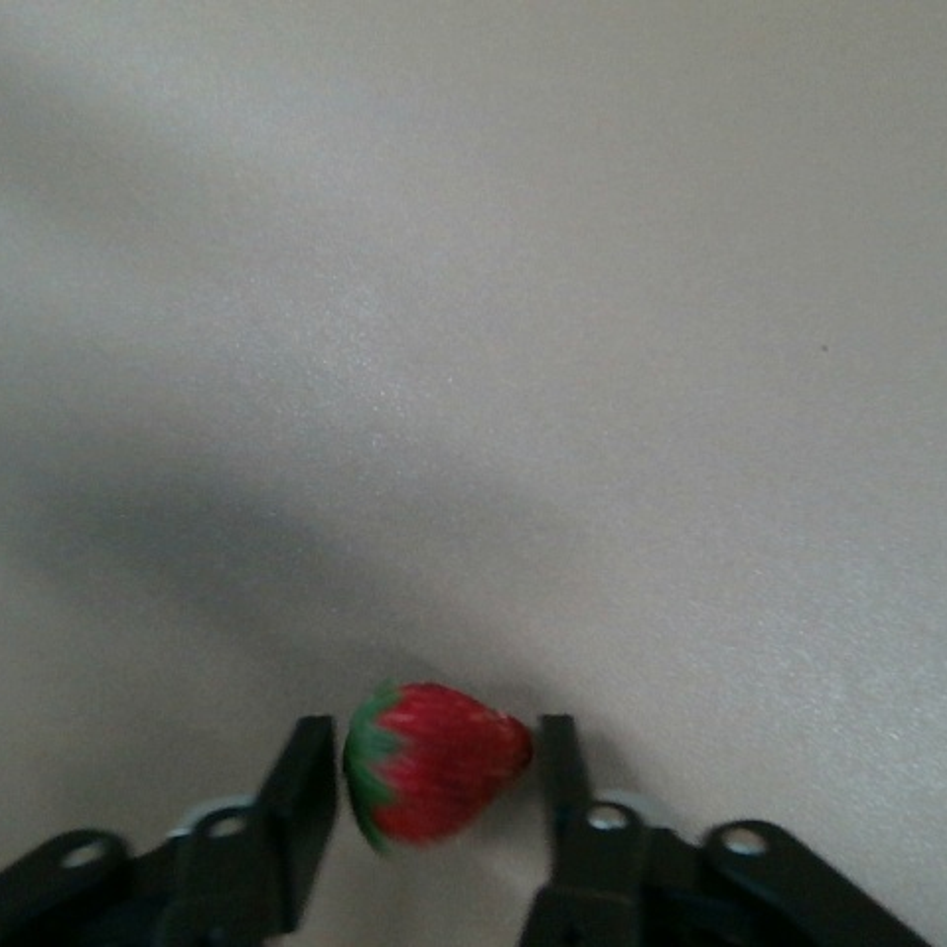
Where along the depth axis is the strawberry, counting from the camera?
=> Estimated at 13.7 centimeters.
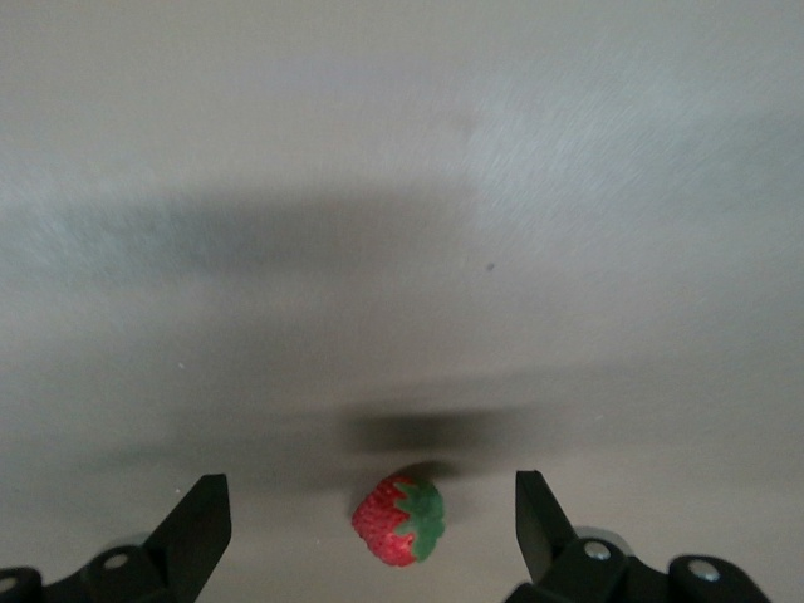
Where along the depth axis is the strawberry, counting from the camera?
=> Estimated at 17.8 centimeters.
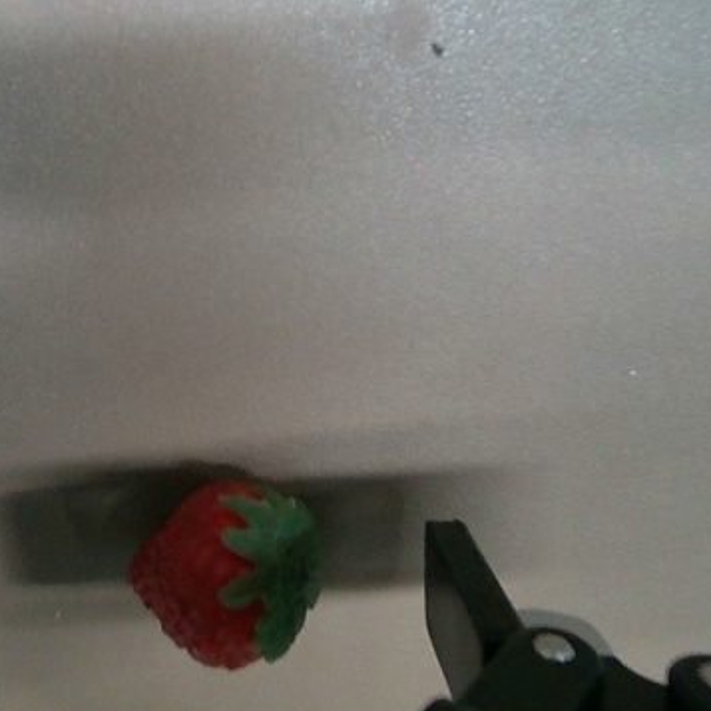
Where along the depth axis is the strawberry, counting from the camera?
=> Estimated at 13.7 centimeters.
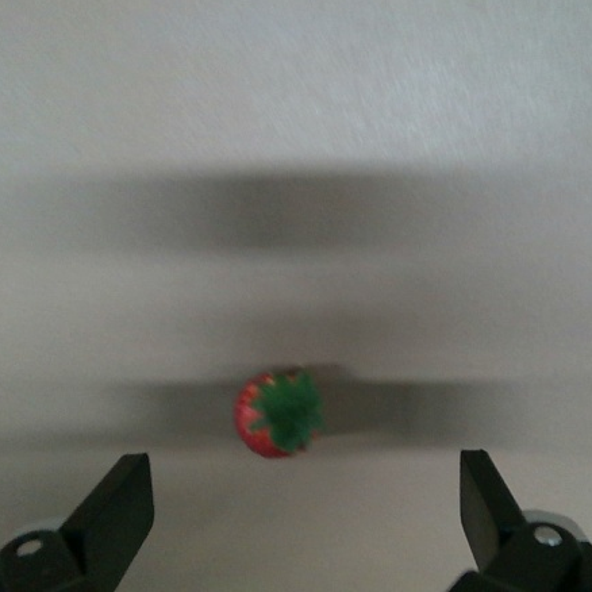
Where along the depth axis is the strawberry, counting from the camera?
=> Estimated at 18.8 centimeters.
